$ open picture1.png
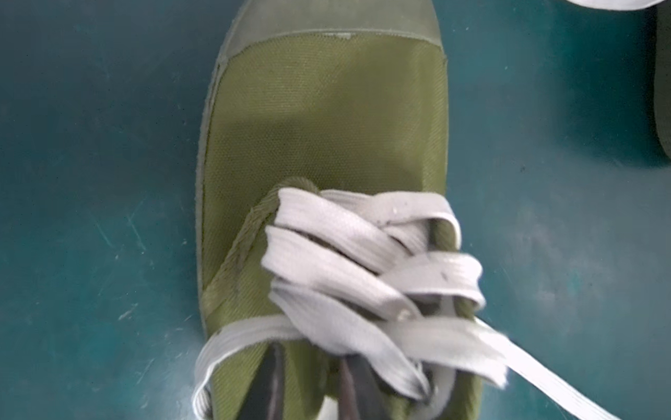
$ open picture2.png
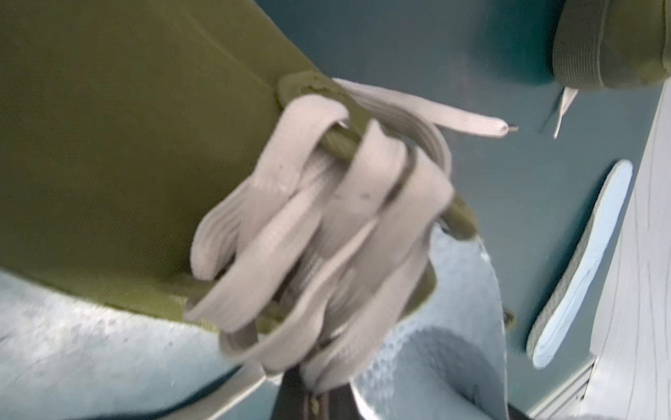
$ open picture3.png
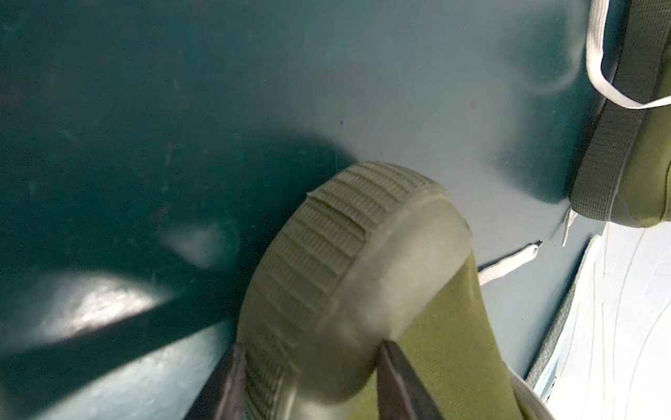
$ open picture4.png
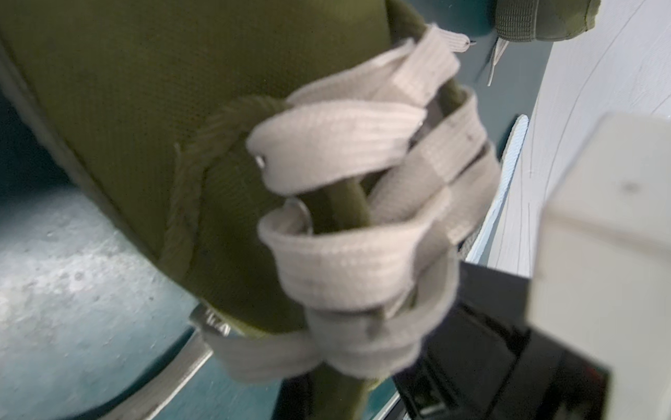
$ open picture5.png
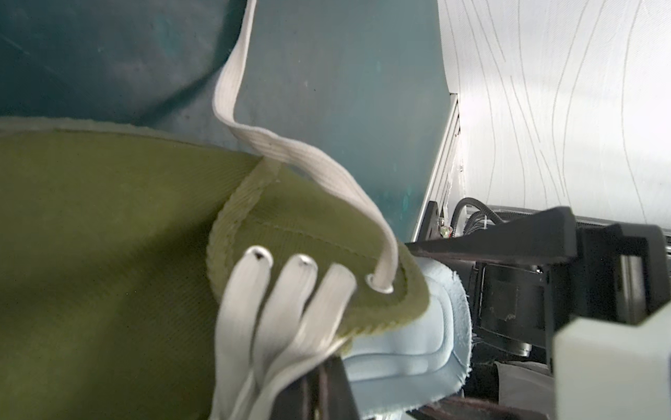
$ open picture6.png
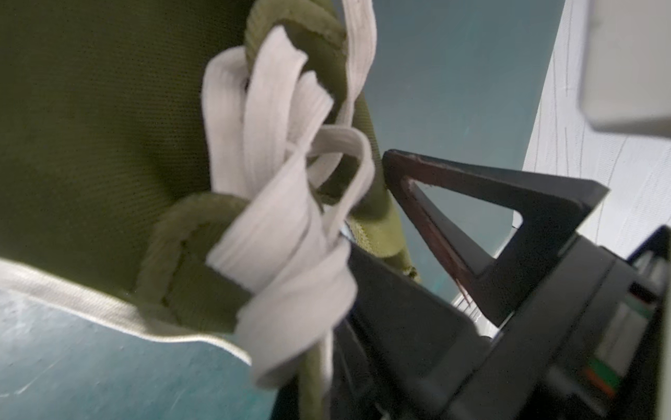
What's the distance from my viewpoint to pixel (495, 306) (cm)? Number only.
14.3
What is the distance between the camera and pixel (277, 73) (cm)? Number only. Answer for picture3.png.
8.8
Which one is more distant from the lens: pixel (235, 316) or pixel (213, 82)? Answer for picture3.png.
pixel (235, 316)
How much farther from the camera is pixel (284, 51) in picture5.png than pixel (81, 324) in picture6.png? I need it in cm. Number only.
6.1
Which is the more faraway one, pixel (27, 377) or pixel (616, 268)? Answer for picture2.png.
pixel (616, 268)
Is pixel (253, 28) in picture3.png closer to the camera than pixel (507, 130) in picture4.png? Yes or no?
Yes.
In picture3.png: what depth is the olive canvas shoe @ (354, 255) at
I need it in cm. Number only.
8.4
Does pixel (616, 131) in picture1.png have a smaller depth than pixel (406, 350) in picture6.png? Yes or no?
No.
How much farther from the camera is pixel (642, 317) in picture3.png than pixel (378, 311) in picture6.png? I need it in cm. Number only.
50.0
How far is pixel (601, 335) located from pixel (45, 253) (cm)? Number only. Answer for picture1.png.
29.3
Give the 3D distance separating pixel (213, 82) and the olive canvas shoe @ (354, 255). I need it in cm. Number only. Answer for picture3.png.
5.0
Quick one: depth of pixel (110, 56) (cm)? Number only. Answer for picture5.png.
10.1
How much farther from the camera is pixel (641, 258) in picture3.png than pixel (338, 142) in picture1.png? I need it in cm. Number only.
46.6
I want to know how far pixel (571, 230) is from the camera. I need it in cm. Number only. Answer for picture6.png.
12.1
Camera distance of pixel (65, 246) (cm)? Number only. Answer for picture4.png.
9.4
